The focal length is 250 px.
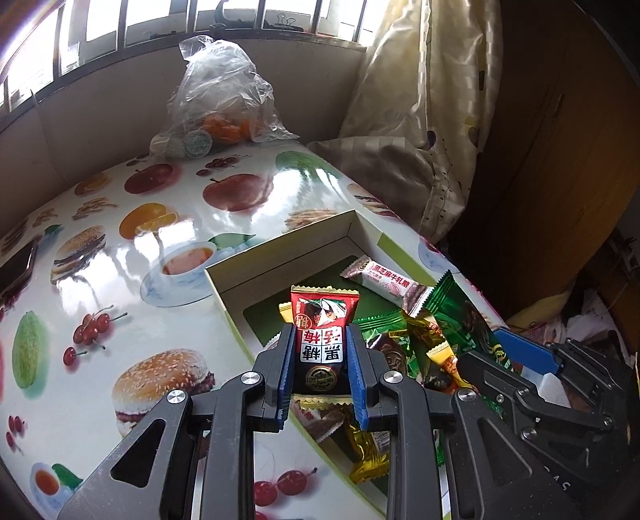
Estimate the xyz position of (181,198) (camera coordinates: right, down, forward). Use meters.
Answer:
(-0.168, -0.086, 0.259)

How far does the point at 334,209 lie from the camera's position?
0.278 m

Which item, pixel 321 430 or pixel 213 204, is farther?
pixel 213 204

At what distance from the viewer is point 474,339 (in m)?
0.120

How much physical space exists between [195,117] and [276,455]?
41.1cm

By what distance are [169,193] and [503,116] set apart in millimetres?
786

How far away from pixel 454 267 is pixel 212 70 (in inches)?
16.05

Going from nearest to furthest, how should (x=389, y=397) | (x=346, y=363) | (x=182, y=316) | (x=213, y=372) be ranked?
(x=389, y=397) → (x=346, y=363) → (x=213, y=372) → (x=182, y=316)

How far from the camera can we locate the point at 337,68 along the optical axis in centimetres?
46.3

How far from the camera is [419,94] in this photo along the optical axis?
42.5cm

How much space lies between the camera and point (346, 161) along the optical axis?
53.0 centimetres

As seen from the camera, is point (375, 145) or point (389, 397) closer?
point (389, 397)

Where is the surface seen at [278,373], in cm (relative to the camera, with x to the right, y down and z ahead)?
(-1.4, 3.7, 8.1)

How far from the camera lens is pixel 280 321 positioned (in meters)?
0.181

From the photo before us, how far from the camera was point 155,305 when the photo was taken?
0.170 metres

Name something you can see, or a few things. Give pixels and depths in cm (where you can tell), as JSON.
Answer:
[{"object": "barred window", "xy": [159, 24]}, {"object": "beige wall", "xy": [100, 132]}, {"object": "table", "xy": [119, 256], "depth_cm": 19.2}, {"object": "cream curtain", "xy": [432, 100], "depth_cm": 40.1}]

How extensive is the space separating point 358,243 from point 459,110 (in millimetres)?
472

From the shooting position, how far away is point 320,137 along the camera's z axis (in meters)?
0.583
